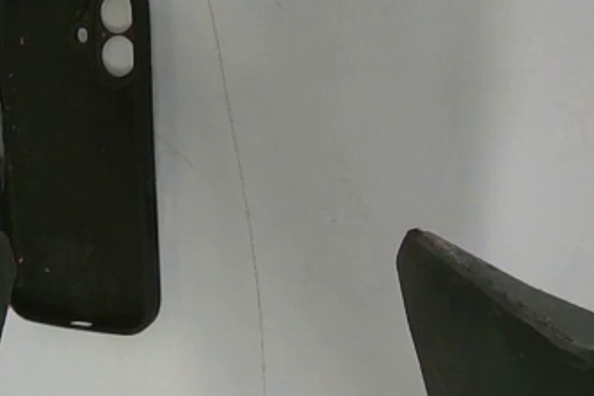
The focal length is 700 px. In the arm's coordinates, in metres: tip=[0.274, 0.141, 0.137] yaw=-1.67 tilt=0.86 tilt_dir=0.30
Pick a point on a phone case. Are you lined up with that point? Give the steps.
Phone case: pixel (68, 121)
Where the gripper would land if lowered straight down: (342, 181)
Error right in the picture ≈ -0.118 m
Error up in the picture ≈ 0.021 m
Picture right, in the arm's axes = (cos(yaw), sin(yaw)) = (cos(-1.67), sin(-1.67)) = (-0.099, -0.995)
Picture up, in the arm's axes = (-sin(yaw), cos(yaw)) = (0.995, -0.099)
Move = error right · picture right + error up · picture up = -0.118 · (-0.099, -0.995) + 0.021 · (0.995, -0.099) = (0.033, 0.115) m
New position = tip + move = (0.274, 0.141) + (0.033, 0.115) = (0.307, 0.256) m
Length of the move = √(0.033² + 0.115²) = 0.120 m
Lined up (within 0.02 m)? 0.120 ≥ 0.02, so no
